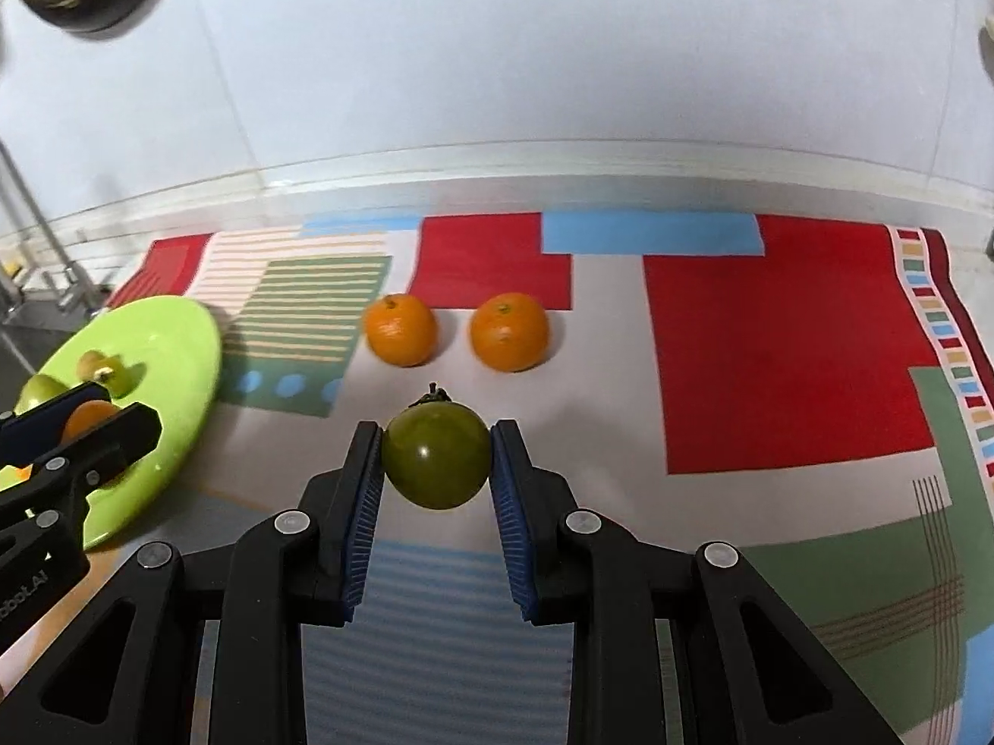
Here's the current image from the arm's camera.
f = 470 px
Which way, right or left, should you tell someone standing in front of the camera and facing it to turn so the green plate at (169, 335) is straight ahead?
right
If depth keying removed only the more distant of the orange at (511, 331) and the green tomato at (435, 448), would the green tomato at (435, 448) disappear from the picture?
no
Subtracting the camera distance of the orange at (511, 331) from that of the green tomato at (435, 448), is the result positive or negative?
negative
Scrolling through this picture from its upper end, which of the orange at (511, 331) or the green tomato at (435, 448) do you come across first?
the orange
